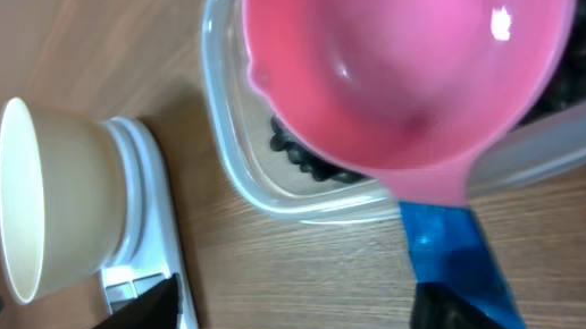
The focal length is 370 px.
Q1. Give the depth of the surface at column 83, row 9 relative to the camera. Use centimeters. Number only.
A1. 48.2

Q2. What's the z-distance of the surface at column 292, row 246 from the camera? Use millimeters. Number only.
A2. 233

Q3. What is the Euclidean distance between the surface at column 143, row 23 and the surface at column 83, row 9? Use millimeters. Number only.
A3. 183

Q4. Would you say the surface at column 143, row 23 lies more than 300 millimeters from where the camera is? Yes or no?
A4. Yes.

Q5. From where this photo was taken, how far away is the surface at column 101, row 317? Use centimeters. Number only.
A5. 47.0

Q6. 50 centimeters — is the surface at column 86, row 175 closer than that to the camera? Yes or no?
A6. Yes.

